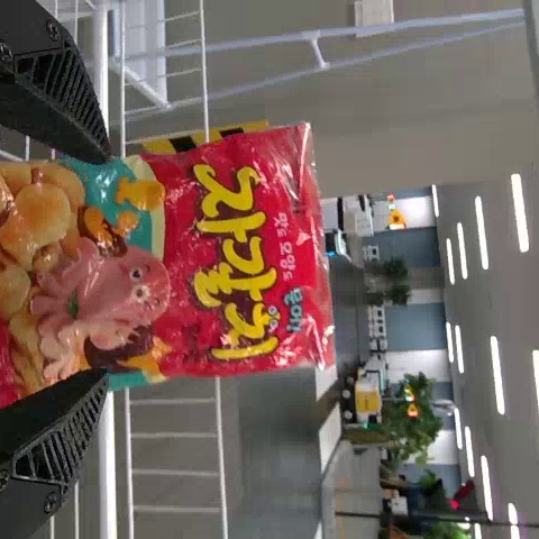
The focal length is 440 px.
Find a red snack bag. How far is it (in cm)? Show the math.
Pixel: (148, 268)
Edge pixels: (118, 161), (145, 382)
Apparent size = √((145 - 118)² + (382 - 161)²) = 223 px
Real size ≈ 13.8 cm
Distance = focal length · real size / apparent size = 440 · 13.8 / 223 = 27.2 cm
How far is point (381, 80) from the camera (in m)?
1.350
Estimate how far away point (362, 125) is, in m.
1.364
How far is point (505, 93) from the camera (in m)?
1.251
